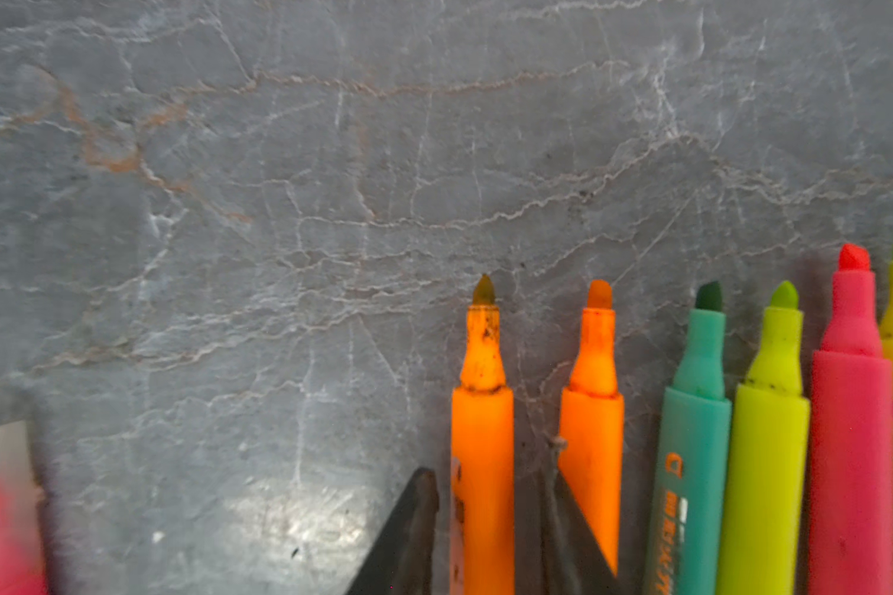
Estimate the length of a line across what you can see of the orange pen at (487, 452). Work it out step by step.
Real size ~ 1.5 cm
Edge pixels: (451, 452), (513, 452)
Size in pixels = 513 - 451 = 62 px
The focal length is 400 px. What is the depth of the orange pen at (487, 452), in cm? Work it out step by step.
Depth = focal length * real size / size in pixels = 400 * 1.5 / 62 = 9.7 cm
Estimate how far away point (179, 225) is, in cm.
10.9
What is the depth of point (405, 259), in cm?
10.9
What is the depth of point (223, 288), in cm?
10.8
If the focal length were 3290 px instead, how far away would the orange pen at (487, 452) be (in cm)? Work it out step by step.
Depth = focal length * real size / size in pixels = 3290 * 1.5 / 62 = 79.6 cm
